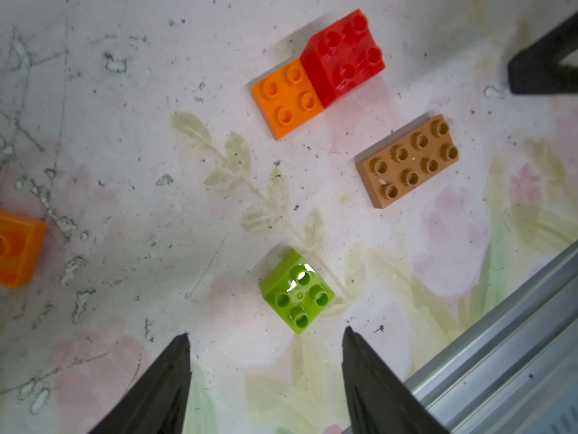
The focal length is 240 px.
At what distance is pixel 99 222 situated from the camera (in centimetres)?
12.9

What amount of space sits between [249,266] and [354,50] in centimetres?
12.8

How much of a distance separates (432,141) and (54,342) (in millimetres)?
257

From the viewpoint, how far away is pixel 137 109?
12.9 centimetres

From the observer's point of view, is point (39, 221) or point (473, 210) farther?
point (473, 210)

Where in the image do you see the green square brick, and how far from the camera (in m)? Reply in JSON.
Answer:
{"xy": [297, 290], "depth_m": 0.139}

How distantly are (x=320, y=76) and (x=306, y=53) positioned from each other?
0.014 meters

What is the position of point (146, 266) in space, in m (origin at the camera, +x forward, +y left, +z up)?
(0.137, 0.085, -0.027)

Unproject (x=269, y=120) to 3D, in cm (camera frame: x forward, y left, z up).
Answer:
(14.0, 1.2, 5.3)

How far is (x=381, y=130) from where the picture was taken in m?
0.169

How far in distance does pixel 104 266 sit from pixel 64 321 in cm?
3.6

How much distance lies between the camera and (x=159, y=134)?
0.133 metres

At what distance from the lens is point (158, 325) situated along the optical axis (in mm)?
142

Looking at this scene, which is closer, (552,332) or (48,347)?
(48,347)

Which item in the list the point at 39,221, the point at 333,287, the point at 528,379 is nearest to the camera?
the point at 39,221

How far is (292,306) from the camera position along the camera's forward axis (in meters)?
0.139

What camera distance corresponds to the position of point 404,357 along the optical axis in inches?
7.40

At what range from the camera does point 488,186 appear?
0.194 metres
